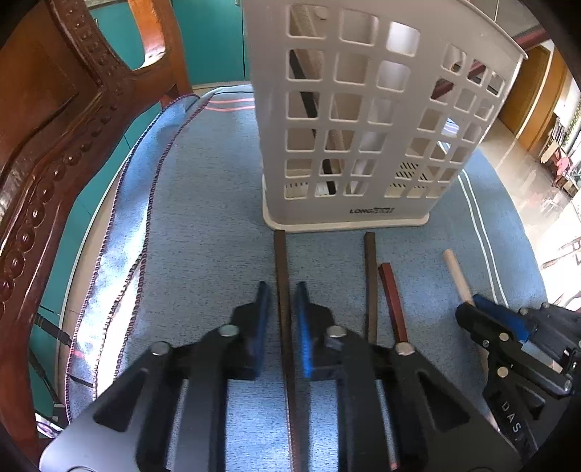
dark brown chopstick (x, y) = [280, 261]
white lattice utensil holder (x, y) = [360, 120]
